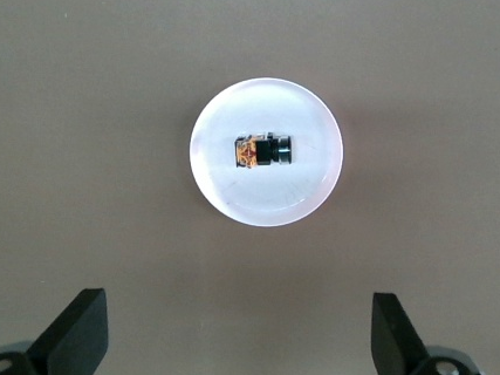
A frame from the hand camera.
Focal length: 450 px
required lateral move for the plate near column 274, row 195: right
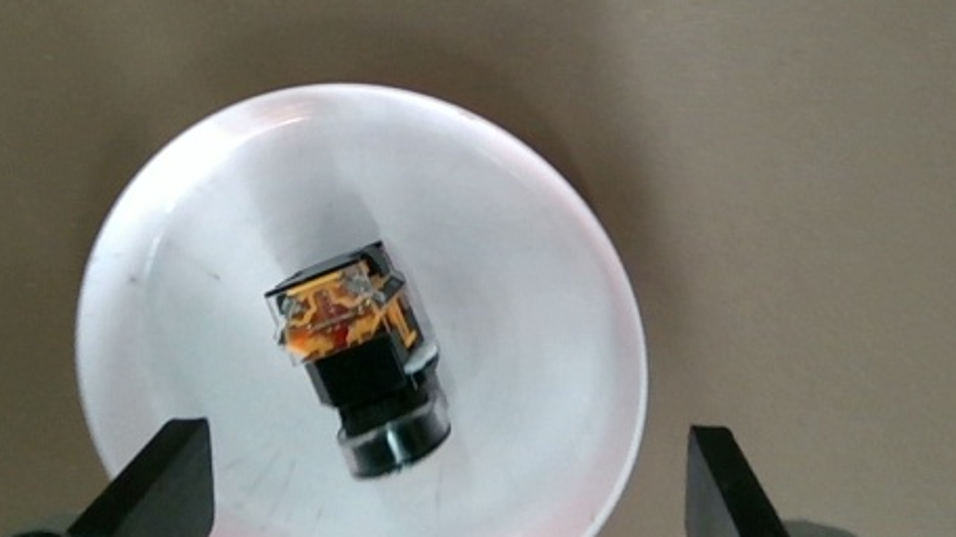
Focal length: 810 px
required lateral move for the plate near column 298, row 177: left
